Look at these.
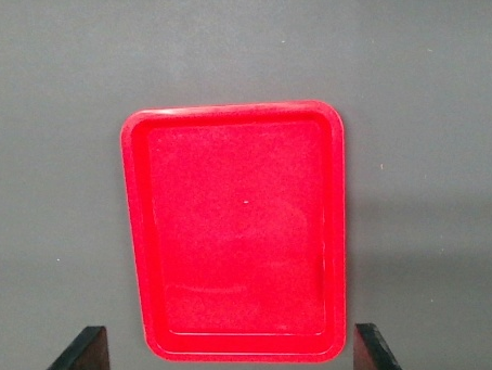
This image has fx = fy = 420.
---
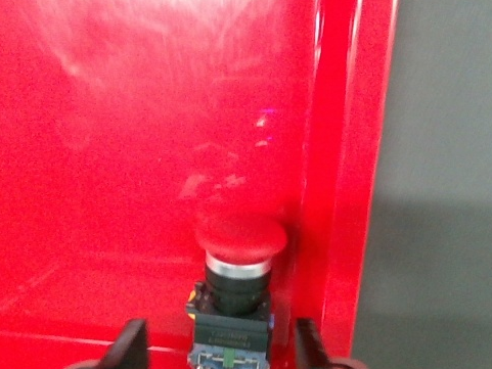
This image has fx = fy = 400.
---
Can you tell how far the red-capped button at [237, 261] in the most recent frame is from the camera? About 167 mm.
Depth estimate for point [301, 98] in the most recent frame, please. Looks like 172 mm.
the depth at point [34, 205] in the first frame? Estimated at 574 mm.
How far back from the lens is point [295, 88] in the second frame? About 171 mm.
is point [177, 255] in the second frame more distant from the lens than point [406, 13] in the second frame Yes
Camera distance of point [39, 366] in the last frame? The camera is 202 mm from point [39, 366] in the last frame.
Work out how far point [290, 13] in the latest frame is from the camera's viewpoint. I'd say 165 mm.
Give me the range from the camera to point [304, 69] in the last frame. Roughly 170 mm.
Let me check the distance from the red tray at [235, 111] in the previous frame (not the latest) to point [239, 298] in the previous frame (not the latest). Around 247 mm, point to point.
